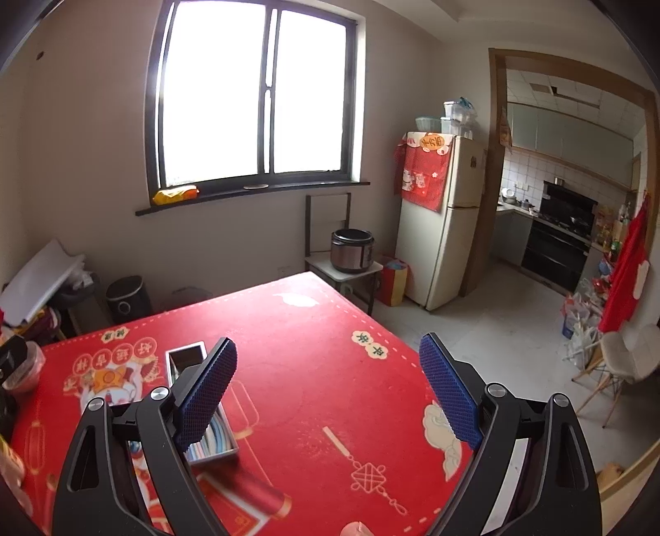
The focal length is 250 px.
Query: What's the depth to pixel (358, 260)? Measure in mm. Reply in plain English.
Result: Pixel (358, 260) is at a depth of 1496 mm.
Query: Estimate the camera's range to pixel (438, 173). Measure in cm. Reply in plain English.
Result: The z-distance from the camera to pixel (438, 173) is 152.9 cm.
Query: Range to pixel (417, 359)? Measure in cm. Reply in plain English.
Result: Relative to the camera, pixel (417, 359) sits at a depth of 54.7 cm.
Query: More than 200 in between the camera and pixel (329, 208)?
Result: no
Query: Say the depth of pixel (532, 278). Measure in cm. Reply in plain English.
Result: The camera is separated from pixel (532, 278) by 253.5 cm.
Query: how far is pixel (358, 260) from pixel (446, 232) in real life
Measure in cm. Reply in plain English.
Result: The distance of pixel (446, 232) from pixel (358, 260) is about 69.1 cm.
